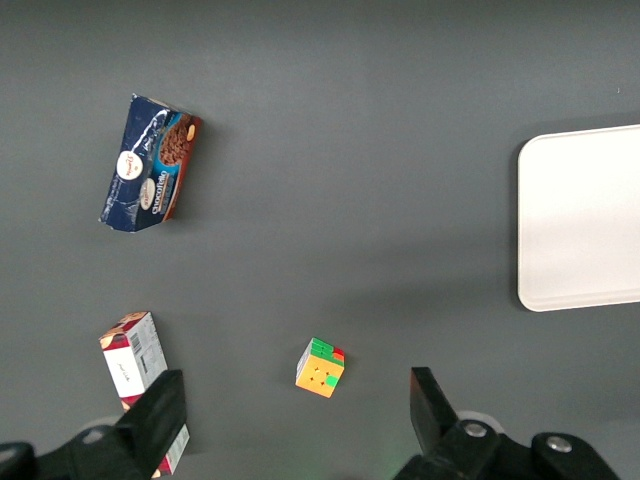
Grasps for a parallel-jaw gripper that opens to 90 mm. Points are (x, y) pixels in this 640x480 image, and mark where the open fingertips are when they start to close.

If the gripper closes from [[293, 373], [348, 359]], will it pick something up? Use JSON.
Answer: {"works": true}

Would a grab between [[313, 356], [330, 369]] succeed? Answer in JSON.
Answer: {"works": false, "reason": "too_narrow"}

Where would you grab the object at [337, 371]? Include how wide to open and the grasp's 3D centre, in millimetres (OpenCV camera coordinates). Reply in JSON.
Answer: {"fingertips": [[292, 370], [348, 359]], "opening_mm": 88, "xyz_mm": [-4, 185, 598]}

